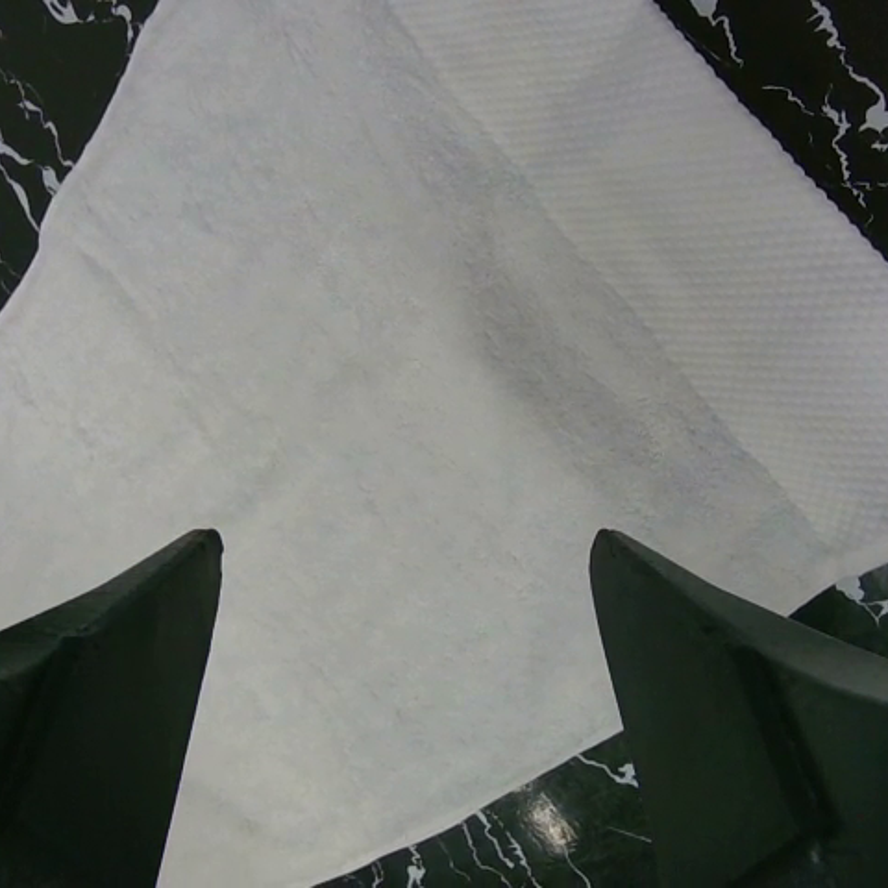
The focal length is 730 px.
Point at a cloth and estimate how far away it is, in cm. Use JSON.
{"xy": [411, 295], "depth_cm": 32.5}
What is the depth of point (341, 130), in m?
0.322
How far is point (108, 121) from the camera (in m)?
0.379
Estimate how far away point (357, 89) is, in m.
0.313
